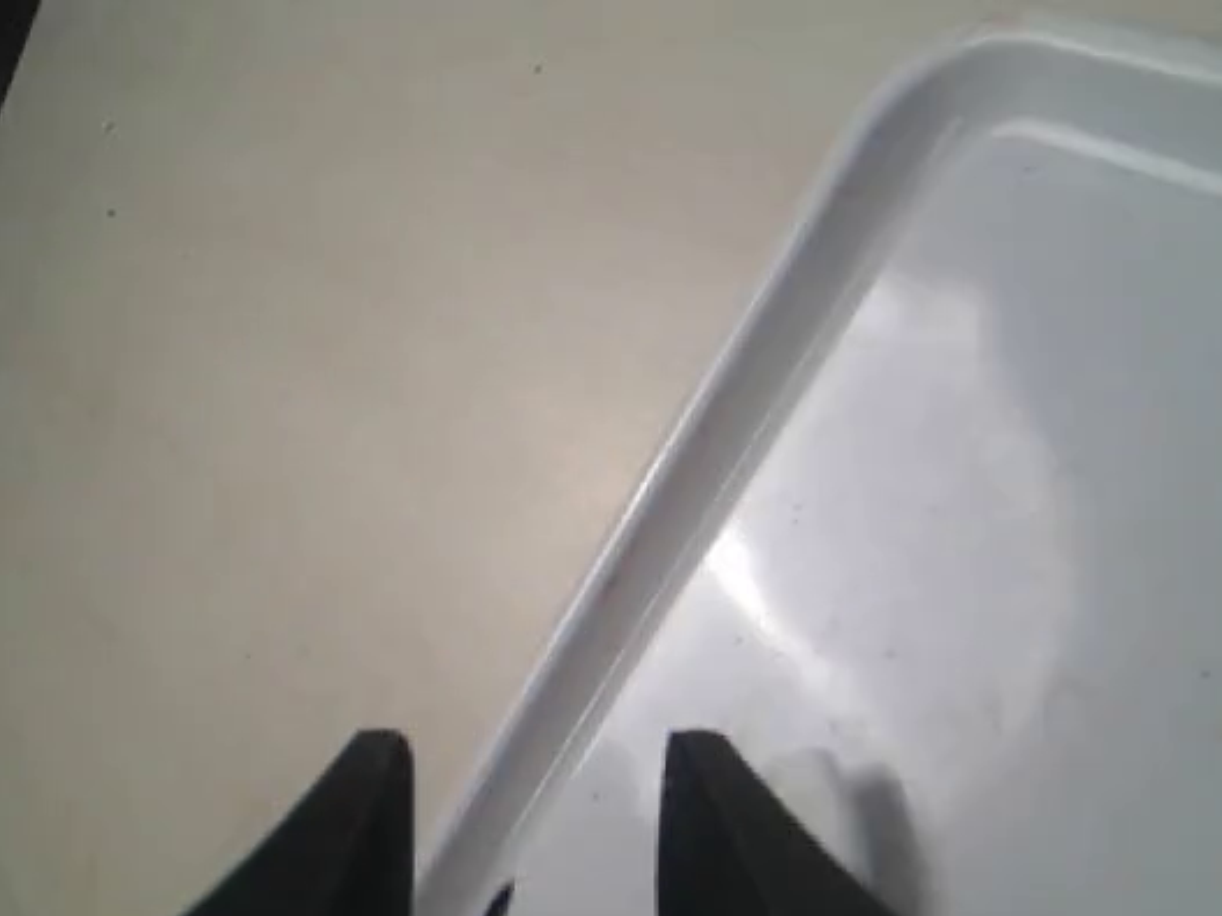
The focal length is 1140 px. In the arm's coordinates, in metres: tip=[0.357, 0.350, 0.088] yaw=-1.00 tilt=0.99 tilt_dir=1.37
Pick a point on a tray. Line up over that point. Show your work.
Tray: pixel (951, 543)
Spot straight below the gripper: (983, 820)
Error right in the picture ≈ -0.002 m
Error up in the picture ≈ 0.047 m
Picture right, in the arm's axes = (cos(yaw), sin(yaw)) = (cos(-1.00), sin(-1.00)) = (0.540, -0.841)
Picture up, in the arm's axes = (-sin(yaw), cos(yaw)) = (0.841, 0.540)
Move = error right · picture right + error up · picture up = -0.002 · (0.540, -0.841) + 0.047 · (0.841, 0.540) = (0.038, 0.027) m
Target = tip + move = (0.357, 0.350) + (0.038, 0.027) = (0.395, 0.377) m
Distance to move = √(0.038² + 0.027²) = 0.047 m
Lined up already (within 0.02 m)? 0.047 ≥ 0.02, so no
